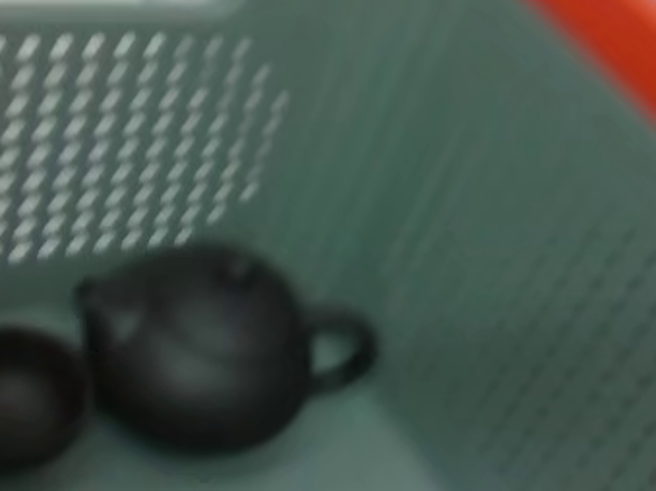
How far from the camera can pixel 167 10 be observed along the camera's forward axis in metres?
0.362

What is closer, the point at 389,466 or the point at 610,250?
the point at 610,250

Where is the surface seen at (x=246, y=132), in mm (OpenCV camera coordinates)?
(-28, -40, 409)

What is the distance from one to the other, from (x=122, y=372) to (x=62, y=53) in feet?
0.343

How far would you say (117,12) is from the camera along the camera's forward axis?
1.158 ft

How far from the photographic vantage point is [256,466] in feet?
1.342

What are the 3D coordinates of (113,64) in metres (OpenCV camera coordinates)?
(-0.066, -0.056, 0.362)

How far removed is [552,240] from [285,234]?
0.118 m

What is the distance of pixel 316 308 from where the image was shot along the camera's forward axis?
0.439 metres

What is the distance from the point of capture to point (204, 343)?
0.387 m

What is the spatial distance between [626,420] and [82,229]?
7.43 inches

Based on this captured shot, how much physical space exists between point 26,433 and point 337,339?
12.3cm

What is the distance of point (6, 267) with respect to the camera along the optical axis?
0.396 metres

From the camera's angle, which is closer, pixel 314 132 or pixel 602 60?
pixel 602 60

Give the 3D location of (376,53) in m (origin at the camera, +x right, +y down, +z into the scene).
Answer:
(0.016, -0.066, 0.395)

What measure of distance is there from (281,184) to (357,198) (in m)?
0.029

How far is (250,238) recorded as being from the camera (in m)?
0.444

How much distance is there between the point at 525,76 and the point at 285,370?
0.422 ft

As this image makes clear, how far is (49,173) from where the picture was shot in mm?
378

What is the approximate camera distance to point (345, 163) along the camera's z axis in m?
0.421
